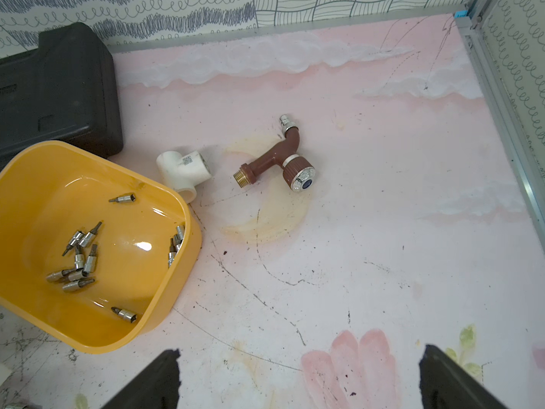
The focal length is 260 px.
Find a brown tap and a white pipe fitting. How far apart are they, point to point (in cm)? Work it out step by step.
Brown tap: pixel (298, 172), depth: about 31.3 cm
White pipe fitting: pixel (184, 171), depth: about 32.3 cm
Offset in the image plane: about 14.4 cm
Depth offset = 32.3 - 31.3 = 1.0 cm
Total distance = sqrt(offset in the image plane^2 + depth offset^2) = sqrt(14.4^2 + 1.0^2) = 14.4 cm
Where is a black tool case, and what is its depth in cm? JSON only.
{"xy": [41, 94], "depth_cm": 33.0}
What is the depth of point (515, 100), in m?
0.424
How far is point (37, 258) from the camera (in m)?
0.328
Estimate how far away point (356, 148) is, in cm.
36.3
